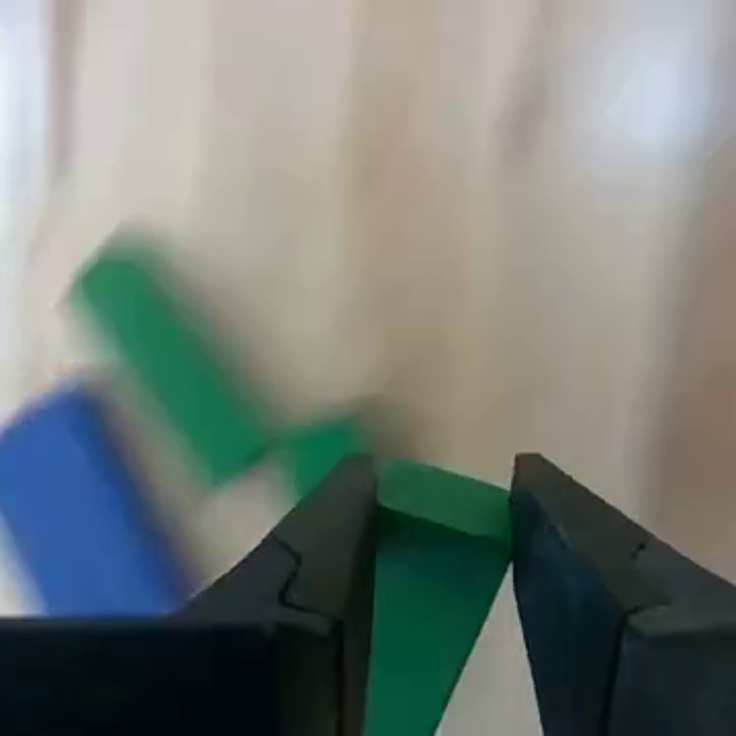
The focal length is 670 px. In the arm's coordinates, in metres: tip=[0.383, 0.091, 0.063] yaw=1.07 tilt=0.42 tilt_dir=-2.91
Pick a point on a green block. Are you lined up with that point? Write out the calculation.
Green block: at (426, 583)
Spot straight below the gripper: (441, 489)
Error right in the picture ~ -0.001 m
Error up in the picture ~ -0.012 m
Picture right, in the arm's axes = (cos(yaw), sin(yaw)) = (cos(1.07), sin(1.07)) = (0.480, 0.877)
Picture up, in the arm's axes = (-sin(yaw), cos(yaw)) = (-0.877, 0.480)
Move = error right * picture right + error up * picture up = -0.001 * (0.480, 0.877) + (-0.012) * (-0.877, 0.480) = (0.010, -0.007) m
Target = tip + move = (0.383, 0.091) + (0.010, -0.007) = (0.393, 0.084) m
Length of the move = sqrt(0.010**2 + (-0.007)**2) = 0.012 m
Lined up (within 0.02 m)? 0.012 < 0.02, so yes
